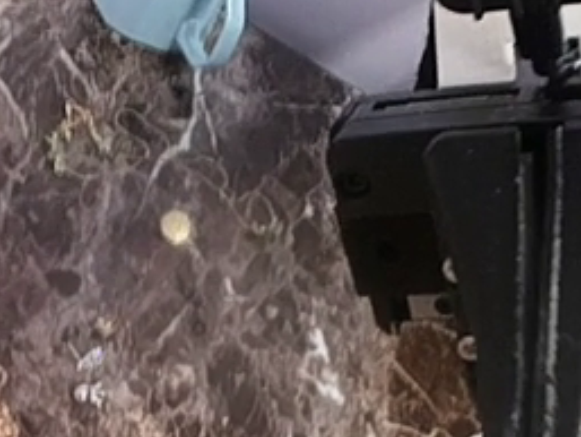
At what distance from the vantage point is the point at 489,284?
12.7 centimetres

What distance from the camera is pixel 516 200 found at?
137mm

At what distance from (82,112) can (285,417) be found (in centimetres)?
19.7

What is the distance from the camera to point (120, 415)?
1.022ft

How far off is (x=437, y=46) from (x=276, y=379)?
0.750ft

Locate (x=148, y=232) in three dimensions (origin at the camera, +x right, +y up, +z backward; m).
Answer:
(-0.071, -0.006, -0.385)

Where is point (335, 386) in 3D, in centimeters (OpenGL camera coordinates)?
(2.2, -8.4, -38.5)

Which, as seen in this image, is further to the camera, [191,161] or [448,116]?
[191,161]

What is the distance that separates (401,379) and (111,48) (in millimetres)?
262

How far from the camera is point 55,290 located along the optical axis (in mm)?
334

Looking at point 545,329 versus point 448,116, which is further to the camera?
point 448,116

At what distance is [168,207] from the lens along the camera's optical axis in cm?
40.5

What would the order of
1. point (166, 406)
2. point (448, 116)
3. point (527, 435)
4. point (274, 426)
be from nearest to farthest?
point (527, 435), point (448, 116), point (166, 406), point (274, 426)

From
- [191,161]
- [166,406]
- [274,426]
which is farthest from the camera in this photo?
[191,161]

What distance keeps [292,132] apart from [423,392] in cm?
19.1

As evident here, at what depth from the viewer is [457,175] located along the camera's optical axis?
0.482 feet

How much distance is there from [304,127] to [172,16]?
0.380 feet

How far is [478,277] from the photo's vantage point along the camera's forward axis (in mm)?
129

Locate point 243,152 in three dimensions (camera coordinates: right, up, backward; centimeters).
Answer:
(-2.9, 3.9, -46.6)

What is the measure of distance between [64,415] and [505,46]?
223 mm

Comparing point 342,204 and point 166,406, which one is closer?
point 342,204

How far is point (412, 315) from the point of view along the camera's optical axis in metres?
0.196

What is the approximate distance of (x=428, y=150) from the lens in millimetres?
156
